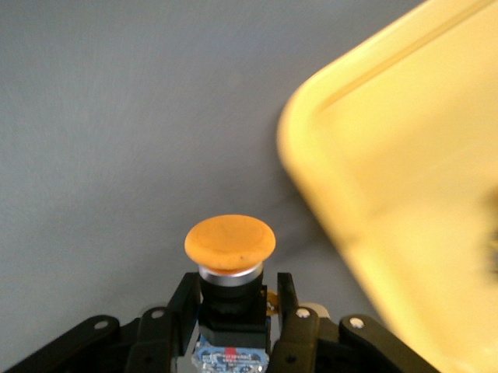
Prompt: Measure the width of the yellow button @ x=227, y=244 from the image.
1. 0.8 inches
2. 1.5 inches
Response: 2. 1.5 inches

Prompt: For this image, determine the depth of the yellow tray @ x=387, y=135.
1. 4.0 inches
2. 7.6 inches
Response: 2. 7.6 inches

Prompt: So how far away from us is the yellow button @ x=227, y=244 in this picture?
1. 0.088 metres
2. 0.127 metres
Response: 2. 0.127 metres

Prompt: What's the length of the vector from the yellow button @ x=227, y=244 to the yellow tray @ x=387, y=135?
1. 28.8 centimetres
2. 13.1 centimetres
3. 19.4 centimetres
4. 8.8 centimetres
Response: 2. 13.1 centimetres

